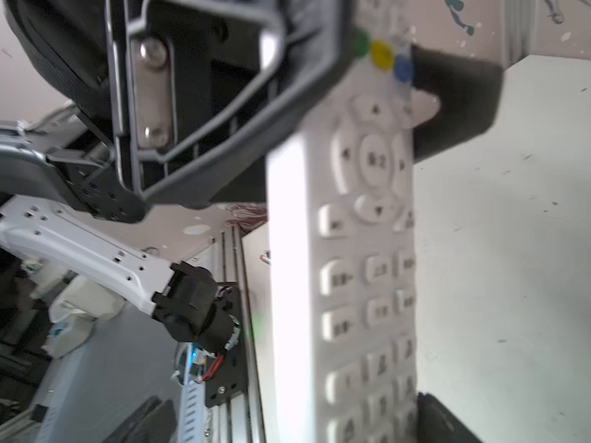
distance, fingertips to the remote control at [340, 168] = 7 centimetres
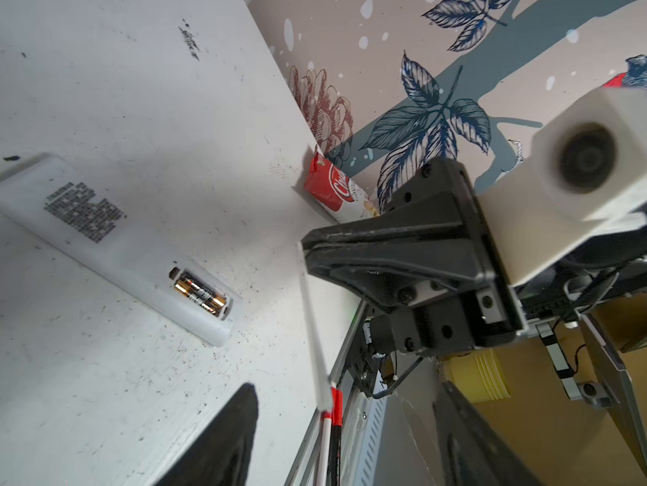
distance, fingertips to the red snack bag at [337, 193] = 44 centimetres
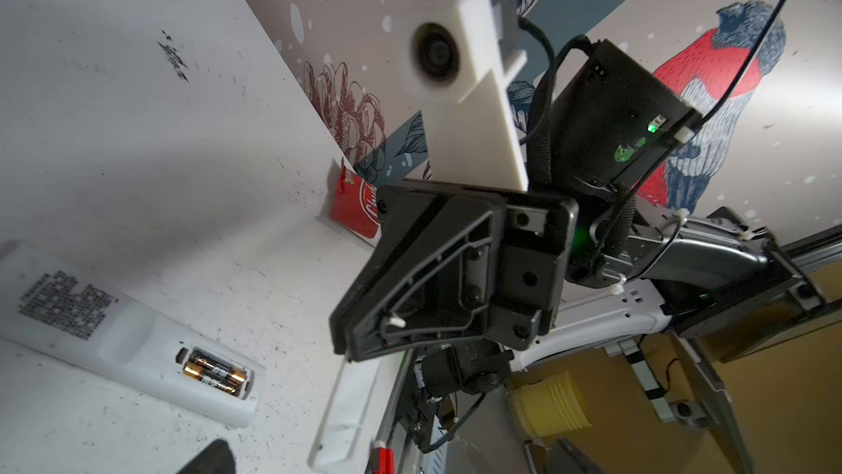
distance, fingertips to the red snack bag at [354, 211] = 44 centimetres
